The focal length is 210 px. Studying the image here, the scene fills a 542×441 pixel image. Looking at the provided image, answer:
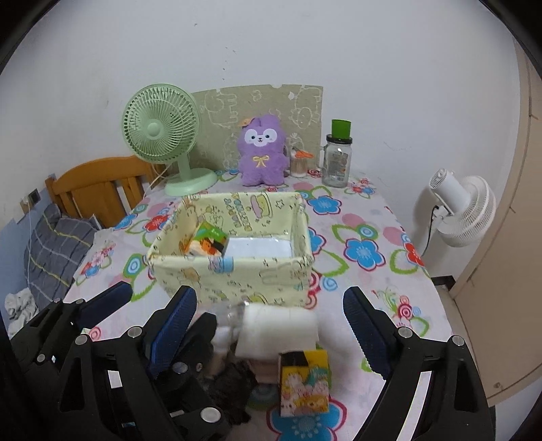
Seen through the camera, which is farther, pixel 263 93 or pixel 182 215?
pixel 263 93

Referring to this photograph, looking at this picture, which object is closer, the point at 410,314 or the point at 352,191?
the point at 410,314

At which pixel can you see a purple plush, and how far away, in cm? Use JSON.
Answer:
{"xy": [262, 151], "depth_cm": 53.4}

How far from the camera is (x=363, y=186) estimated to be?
0.56 m

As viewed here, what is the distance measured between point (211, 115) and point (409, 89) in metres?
0.67

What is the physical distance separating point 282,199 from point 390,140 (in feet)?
1.74

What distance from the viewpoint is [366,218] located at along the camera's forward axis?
0.43 meters

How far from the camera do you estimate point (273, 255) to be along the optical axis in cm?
34.9

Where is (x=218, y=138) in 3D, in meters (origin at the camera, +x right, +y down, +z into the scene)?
(-0.170, -0.312, 0.629)

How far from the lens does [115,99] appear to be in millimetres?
507

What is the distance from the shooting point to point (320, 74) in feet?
1.57

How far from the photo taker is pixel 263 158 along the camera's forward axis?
1.758 ft

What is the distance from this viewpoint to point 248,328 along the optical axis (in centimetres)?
21.7

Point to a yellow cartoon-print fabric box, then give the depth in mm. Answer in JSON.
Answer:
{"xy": [230, 278], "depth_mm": 228}

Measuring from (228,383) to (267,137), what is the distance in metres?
0.56

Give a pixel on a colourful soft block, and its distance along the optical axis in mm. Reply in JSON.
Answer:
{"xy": [208, 239], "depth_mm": 324}

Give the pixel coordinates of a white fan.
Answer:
(464,210)

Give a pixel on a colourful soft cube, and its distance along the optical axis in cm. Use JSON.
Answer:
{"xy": [305, 380], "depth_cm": 16.5}

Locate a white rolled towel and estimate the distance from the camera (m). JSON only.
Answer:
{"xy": [277, 331], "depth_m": 0.216}

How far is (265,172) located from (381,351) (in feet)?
1.73

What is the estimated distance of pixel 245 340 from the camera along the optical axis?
8.22 inches

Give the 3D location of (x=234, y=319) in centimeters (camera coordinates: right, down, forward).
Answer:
(-4.2, 10.4, 23.2)

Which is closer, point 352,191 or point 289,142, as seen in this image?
point 352,191
